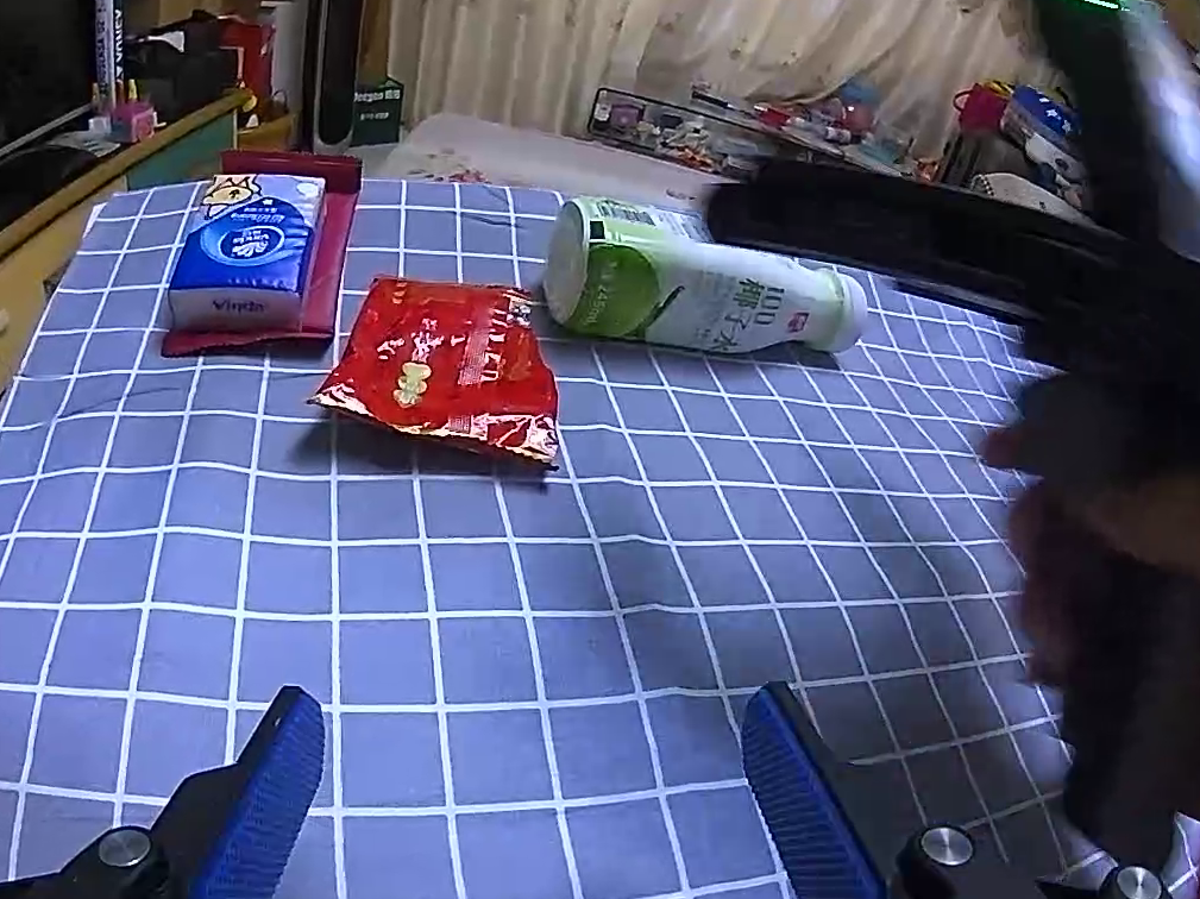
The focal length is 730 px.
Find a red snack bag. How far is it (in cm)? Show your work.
Position in the image: (443, 372)
Edges: (349, 333), (557, 387)
Span in pixels = √((557 − 349)² + (387 − 333)²) = 215 px
True span ≈ 8.0 cm
Depth = focal length × true span / span in pixels = 730 × 8.0 / 215 = 27.2 cm
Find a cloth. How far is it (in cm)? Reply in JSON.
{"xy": [472, 628], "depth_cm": 19.6}
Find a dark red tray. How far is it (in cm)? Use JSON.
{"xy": [318, 295], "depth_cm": 28.4}
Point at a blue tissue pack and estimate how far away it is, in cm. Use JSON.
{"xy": [246, 253], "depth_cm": 25.3}
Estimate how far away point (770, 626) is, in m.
0.214
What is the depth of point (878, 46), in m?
2.093
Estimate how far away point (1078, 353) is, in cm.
11.5
